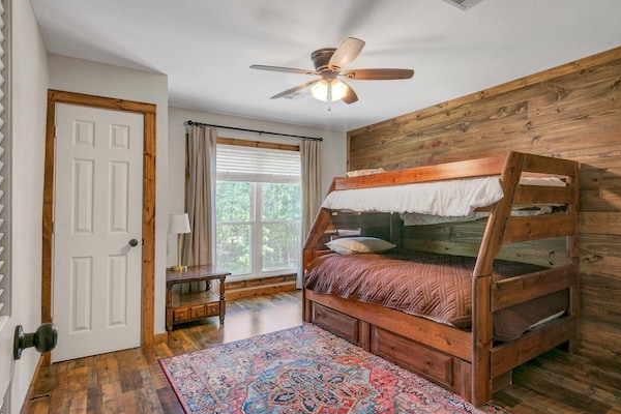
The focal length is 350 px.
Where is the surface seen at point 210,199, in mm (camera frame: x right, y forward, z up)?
(-1190, 4219, 90)

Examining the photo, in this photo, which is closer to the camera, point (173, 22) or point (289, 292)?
point (173, 22)

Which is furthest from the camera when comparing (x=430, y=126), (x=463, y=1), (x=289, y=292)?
(x=289, y=292)

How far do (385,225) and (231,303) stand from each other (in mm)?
2144

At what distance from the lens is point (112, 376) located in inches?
98.2

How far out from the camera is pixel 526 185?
2290 millimetres

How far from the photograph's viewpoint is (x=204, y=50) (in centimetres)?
267

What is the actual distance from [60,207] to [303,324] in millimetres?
2321

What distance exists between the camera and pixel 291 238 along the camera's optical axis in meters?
5.04

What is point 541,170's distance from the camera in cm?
240

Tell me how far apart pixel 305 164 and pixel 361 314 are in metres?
2.60

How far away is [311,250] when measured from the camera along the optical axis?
12.3 ft

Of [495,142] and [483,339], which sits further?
[495,142]

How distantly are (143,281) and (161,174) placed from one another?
36.8 inches

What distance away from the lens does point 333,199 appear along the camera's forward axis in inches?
141

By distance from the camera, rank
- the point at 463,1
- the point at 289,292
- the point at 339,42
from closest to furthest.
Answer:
the point at 463,1 → the point at 339,42 → the point at 289,292

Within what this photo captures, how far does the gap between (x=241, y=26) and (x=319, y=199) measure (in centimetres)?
301

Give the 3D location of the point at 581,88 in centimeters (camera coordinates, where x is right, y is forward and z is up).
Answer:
(214, 277, 94)

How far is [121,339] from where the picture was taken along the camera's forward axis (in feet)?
9.63

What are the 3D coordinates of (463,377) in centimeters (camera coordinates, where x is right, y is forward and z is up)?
(93, 211, -104)

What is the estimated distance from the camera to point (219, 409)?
2.05 m

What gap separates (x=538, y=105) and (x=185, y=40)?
293 centimetres

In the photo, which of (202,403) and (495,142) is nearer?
(202,403)
